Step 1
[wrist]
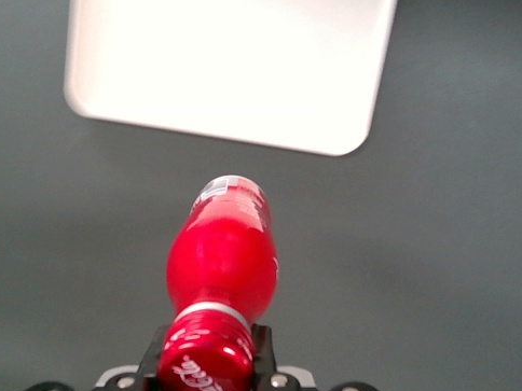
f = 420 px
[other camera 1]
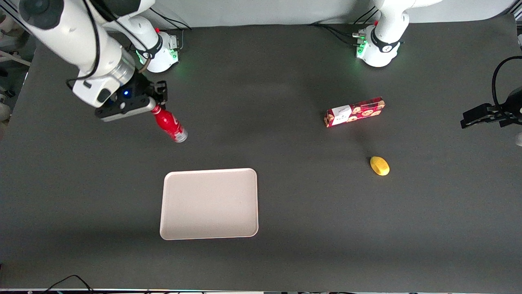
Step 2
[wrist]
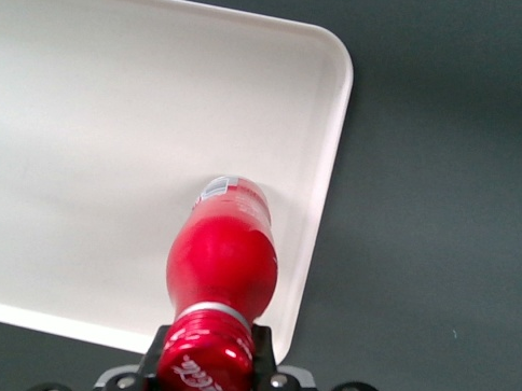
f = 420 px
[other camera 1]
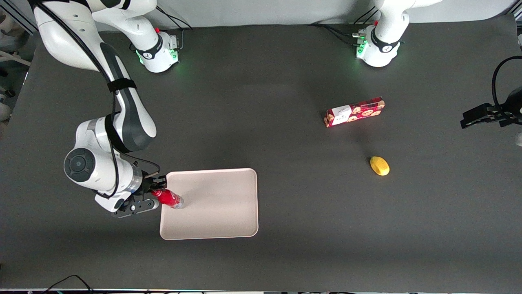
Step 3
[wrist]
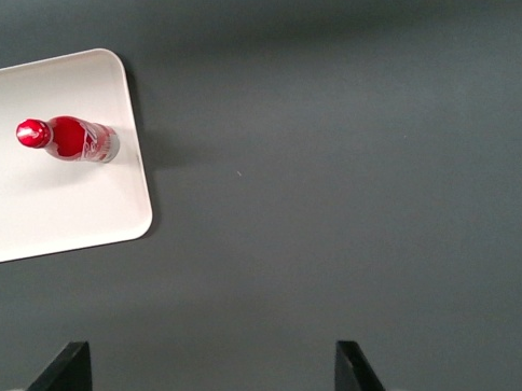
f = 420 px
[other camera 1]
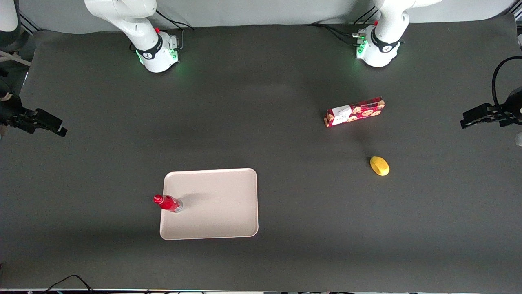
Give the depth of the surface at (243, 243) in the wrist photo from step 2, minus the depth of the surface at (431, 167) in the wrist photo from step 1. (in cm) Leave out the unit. -37
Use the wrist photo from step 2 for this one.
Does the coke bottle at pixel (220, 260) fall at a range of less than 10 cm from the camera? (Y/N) N
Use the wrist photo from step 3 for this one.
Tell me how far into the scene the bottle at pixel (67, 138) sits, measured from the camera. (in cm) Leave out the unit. 45
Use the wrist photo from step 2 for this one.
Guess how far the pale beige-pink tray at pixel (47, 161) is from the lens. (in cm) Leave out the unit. 32
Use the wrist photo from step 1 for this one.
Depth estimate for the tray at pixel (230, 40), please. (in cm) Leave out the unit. 52
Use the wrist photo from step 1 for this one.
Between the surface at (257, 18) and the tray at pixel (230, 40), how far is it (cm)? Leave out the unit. 4
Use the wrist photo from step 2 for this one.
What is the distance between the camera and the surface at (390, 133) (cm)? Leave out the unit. 32
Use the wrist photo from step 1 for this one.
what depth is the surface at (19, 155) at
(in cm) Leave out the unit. 54
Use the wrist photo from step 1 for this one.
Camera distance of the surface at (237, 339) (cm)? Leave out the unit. 12
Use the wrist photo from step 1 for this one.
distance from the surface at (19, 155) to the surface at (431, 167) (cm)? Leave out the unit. 54
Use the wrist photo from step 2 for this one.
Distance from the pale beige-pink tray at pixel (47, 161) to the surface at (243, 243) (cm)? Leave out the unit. 22
